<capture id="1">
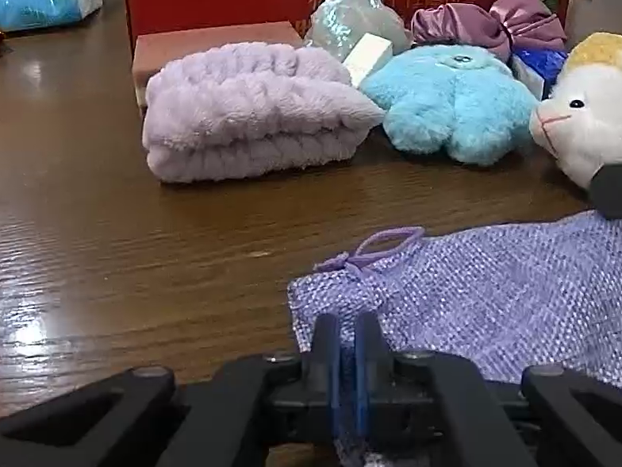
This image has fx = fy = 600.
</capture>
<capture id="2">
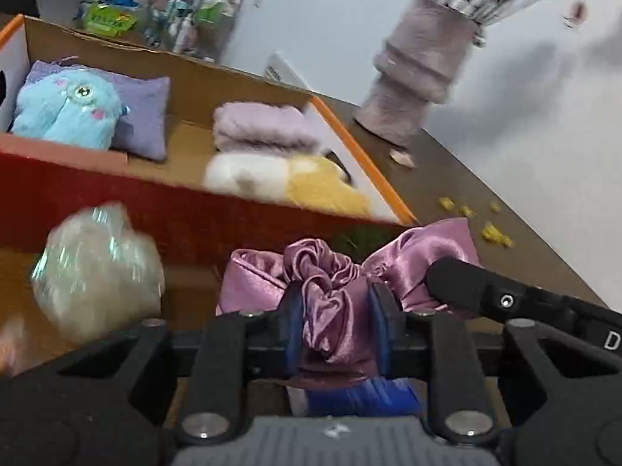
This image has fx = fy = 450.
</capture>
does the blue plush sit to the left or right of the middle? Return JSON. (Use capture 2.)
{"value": "left"}

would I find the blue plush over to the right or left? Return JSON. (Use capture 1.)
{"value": "right"}

